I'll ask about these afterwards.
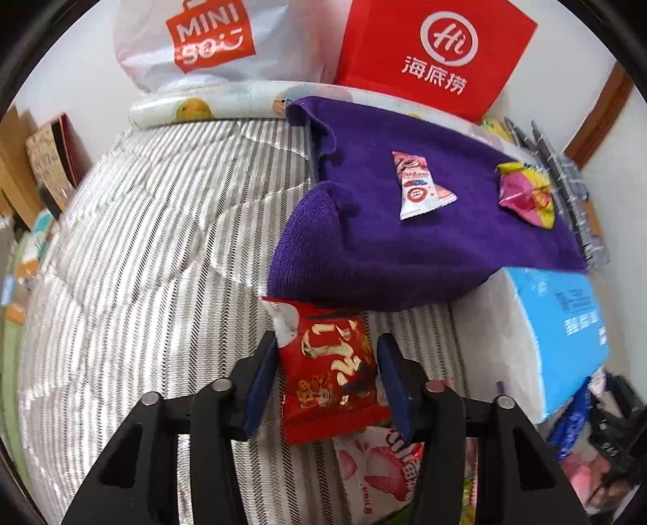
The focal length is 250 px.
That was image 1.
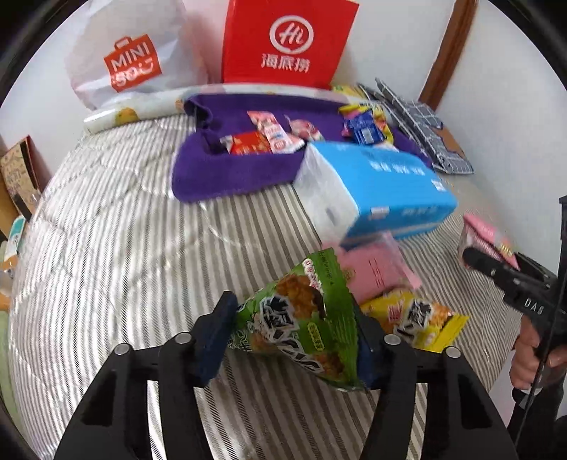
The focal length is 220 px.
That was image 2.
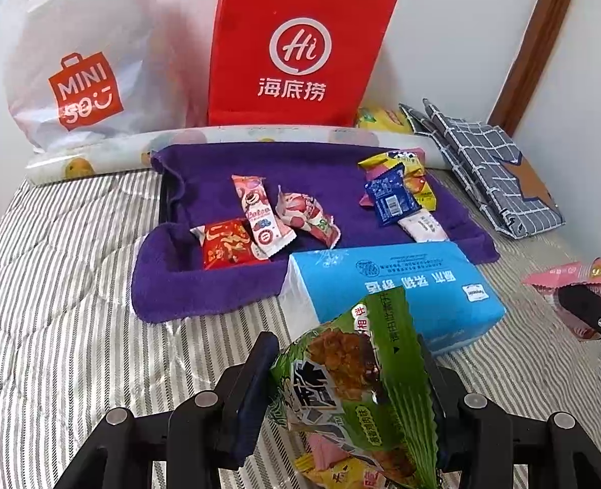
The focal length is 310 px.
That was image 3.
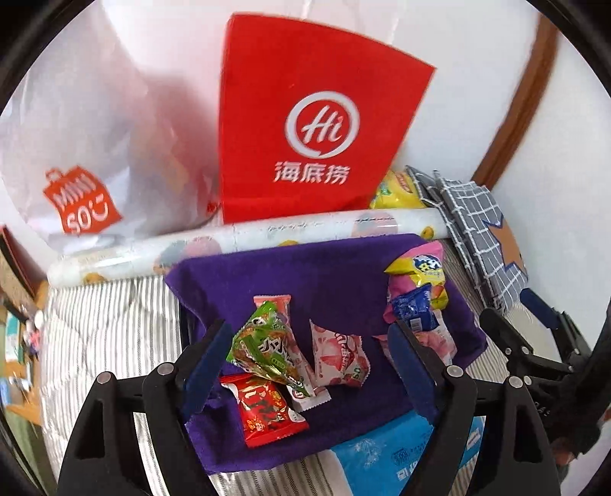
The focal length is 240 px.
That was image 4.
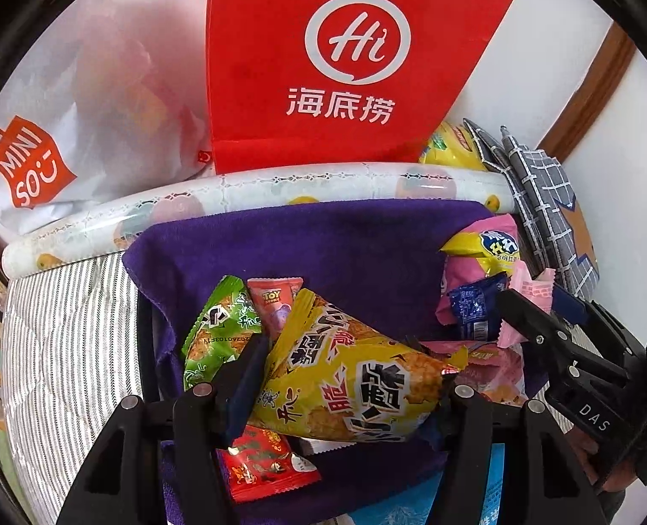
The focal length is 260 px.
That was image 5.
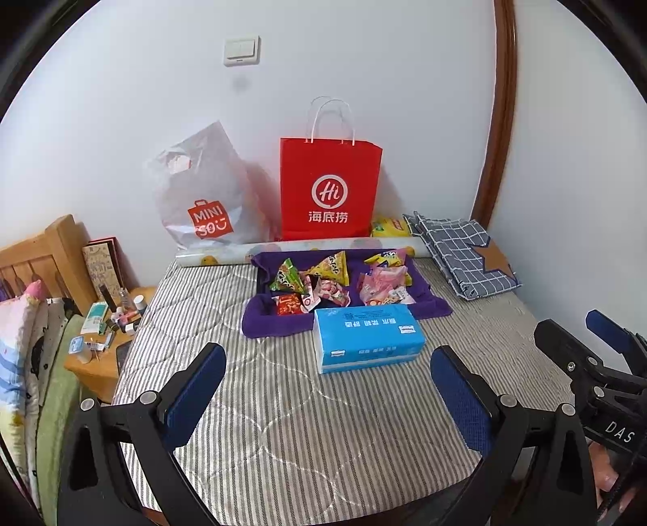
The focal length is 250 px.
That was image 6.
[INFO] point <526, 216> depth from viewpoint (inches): 22.8
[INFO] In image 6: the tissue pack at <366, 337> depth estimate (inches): 13.1
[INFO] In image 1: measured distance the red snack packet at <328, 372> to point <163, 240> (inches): 5.2
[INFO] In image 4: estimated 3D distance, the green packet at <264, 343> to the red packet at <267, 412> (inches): 2.5
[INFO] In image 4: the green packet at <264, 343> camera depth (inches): 6.5
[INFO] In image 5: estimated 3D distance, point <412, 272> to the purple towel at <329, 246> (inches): 3.0
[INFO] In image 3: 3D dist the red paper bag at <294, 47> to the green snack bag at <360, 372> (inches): 16.1
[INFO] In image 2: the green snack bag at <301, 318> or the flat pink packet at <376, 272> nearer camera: green snack bag
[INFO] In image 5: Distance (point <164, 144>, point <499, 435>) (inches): 11.1
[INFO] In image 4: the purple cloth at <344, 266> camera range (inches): 11.8
